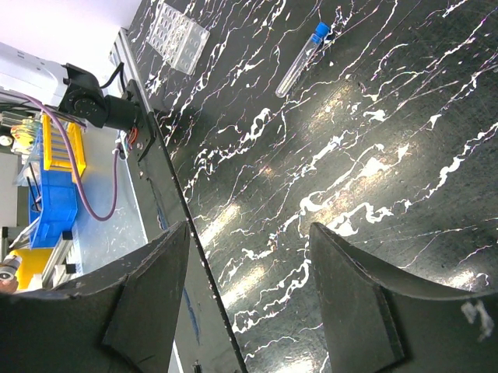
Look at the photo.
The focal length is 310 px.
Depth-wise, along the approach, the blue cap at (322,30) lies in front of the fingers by 25 centimeters.
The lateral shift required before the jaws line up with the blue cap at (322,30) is 8 centimeters right.
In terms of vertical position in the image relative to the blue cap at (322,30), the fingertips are further down.
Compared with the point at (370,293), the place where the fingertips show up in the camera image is higher.
